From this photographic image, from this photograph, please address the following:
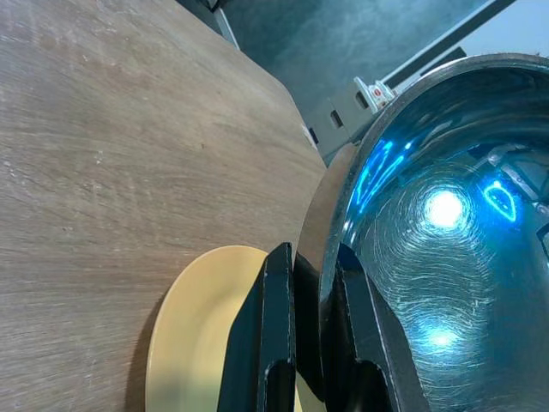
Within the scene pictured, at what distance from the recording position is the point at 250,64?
0.60m

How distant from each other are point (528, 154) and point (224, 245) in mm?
209

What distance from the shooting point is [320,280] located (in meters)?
0.08

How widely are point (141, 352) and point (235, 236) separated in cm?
13.5

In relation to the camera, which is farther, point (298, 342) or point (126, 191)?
point (126, 191)

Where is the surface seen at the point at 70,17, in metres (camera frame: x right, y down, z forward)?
(-0.166, -0.151, 0.277)

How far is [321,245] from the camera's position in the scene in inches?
3.09

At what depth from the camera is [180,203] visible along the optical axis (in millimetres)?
265

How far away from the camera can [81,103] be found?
23.9 cm

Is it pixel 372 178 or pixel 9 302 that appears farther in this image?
pixel 9 302

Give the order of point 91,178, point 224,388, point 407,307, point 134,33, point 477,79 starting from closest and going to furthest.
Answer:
point 224,388
point 477,79
point 407,307
point 91,178
point 134,33

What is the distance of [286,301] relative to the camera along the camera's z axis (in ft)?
0.24

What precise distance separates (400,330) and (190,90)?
1.178ft

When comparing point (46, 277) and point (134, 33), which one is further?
point (134, 33)

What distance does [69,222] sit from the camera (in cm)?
18.6

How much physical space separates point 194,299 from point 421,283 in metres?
0.13

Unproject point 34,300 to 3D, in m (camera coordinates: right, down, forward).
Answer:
(-0.108, 0.042, 0.153)

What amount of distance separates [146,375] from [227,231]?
14.0 centimetres

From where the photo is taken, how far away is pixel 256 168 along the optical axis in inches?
15.90

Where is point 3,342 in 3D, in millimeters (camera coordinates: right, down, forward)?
(-109, 54, 137)

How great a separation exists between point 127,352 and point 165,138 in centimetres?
17.9

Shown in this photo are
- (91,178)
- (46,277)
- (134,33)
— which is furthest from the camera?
(134,33)

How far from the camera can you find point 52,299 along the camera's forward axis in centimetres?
15.9
